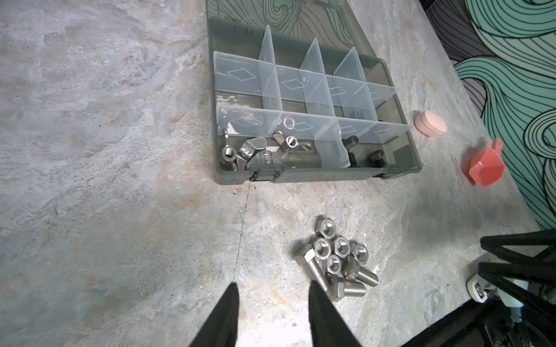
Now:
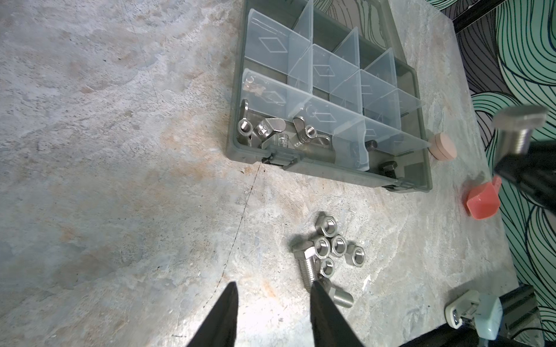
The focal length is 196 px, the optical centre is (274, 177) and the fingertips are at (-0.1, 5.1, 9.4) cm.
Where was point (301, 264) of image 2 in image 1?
[306, 268]
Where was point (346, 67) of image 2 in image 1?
[312, 76]
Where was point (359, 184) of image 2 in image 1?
[350, 179]
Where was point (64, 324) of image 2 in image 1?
out of view
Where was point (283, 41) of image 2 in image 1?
[250, 69]
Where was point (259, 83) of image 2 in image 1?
[233, 112]
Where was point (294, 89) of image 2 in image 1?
[265, 110]
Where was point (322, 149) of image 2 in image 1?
[307, 155]
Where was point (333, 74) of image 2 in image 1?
[302, 85]
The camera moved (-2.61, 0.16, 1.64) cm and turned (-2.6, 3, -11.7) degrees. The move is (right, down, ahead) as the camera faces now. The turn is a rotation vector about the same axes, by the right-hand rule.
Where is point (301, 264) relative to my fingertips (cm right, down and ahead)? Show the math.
Match in image 1: (306, 268)
Lens distortion: small
Corrected for the turn = (306, 268) rotated by (2.6, -3, 11.7) degrees = (277, 260)
Shift in x = 277 - 301 = -24 px
Pixels from centre = 277 - 274 = 3 px
Depth = (focal length * move right - pixels from centre * move ahead) / shift = (196 * (-2.61) - 3 * 1.64) / (-24) = (-511.56 - 4.92) / (-24) = -516.48 / (-24) = 21.5 cm
Right of the camera: about 3.0 cm
Down from the camera: about 8.9 cm
Offset = (right, down, depth) - fingertips = (3.0, 8.9, 21.5) - (-0.1, 5.1, 9.4) = (3.1, 3.8, 12.1) cm
Between the fingers? no
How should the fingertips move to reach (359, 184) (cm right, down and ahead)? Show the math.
Match in image 1: (350, 179)
Lens distortion: small
Corrected for the turn = (350, 179) rotated by (2.6, -3, 11.7) degrees = (337, 184)
Shift in x = 337 - 359 = -22 px
Pixels from centre = 337 - 274 = 63 px
Depth = (focal length * move right - pixels from centre * move ahead) / shift = (196 * (-2.61) - 63 * 1.64) / (-22) = (-511.56 - 103.32) / (-22) = -614.88 / (-22) = 27.9 cm
Right of the camera = (x - centre x) * depth / focal length = (359 - 274) * 27.9 / 196 = 12.1 cm
Down from the camera = (y - centre y) * depth / focal length = (184 - 177) * 27.9 / 196 = 1.0 cm
Offset = (right, down, depth) - fingertips = (12.1, 1.0, 27.9) - (-0.1, 5.1, 9.4) = (12.2, -4.1, 18.5) cm
Between the fingers? no
